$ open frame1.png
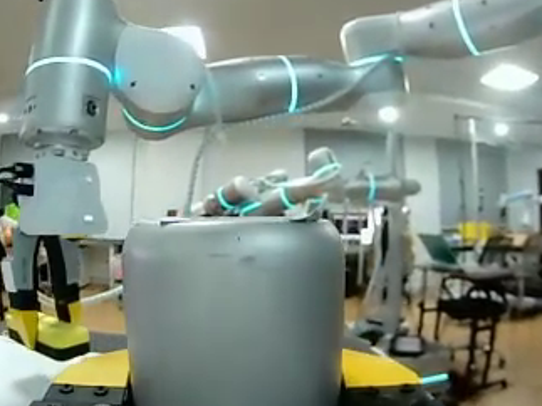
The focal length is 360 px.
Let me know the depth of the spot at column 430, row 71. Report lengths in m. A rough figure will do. The depth is 3.3 m.
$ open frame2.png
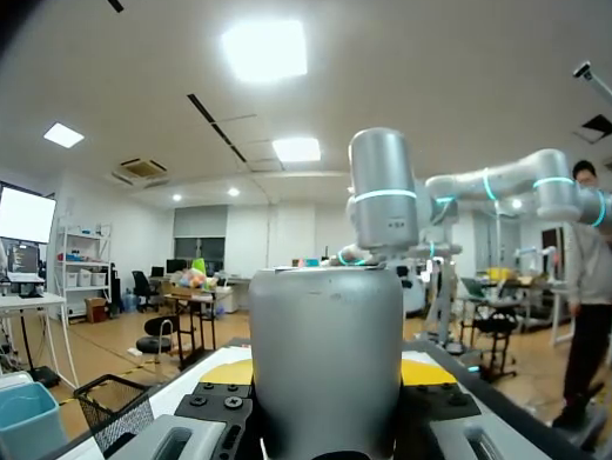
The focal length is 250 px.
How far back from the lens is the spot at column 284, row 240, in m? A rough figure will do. Somewhere near 5.1 m.
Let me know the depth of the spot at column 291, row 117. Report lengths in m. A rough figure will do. Maybe 2.6 m.
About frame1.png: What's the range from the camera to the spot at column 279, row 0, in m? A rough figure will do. 2.4 m.
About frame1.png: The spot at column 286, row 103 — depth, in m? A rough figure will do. About 0.5 m.
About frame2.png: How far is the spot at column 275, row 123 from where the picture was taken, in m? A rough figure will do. Roughly 2.7 m.
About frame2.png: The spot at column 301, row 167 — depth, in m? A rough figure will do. Its depth is about 4.0 m.
